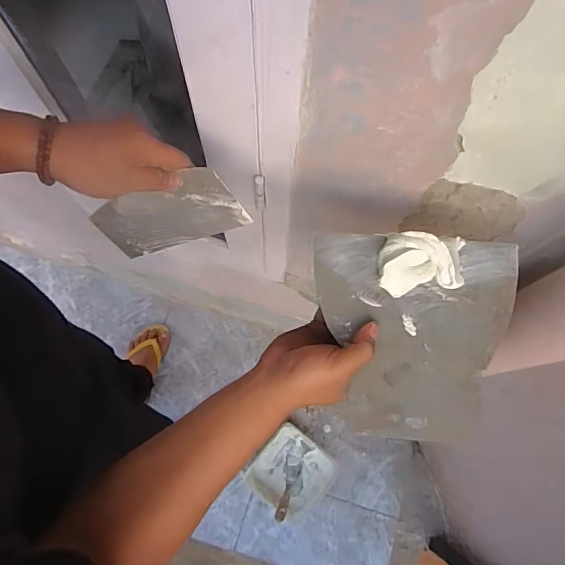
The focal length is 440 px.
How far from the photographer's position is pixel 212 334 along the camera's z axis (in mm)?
1334

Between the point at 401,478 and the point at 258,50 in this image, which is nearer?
the point at 258,50

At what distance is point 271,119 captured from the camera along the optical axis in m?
0.423

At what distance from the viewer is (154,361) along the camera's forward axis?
1.287 meters

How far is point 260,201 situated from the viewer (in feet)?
1.859

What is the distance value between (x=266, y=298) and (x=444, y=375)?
0.688 m

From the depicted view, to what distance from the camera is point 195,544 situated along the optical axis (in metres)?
1.255

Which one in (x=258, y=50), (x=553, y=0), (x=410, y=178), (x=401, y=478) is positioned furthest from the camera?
(x=401, y=478)

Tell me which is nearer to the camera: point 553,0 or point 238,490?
point 553,0

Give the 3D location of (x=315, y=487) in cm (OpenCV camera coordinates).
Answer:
(9.1, 56.9, 122.3)

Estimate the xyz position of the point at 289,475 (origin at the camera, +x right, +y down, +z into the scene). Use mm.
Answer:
(19, 533, 1217)

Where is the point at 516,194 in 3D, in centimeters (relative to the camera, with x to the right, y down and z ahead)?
(22.3, -8.4, 42.0)

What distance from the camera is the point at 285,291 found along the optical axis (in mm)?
947

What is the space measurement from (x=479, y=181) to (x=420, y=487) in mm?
1005

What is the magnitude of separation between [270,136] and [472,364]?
11.53 inches

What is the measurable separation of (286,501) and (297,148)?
97.9cm

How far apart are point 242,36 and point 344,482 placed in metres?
1.168

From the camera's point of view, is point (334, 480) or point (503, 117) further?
point (334, 480)

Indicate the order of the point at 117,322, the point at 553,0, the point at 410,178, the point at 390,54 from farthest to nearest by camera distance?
the point at 117,322 → the point at 410,178 → the point at 390,54 → the point at 553,0

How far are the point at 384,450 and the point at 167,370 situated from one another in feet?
2.154

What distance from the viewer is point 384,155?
430 mm

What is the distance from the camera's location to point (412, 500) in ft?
3.869

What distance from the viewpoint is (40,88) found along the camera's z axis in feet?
1.629
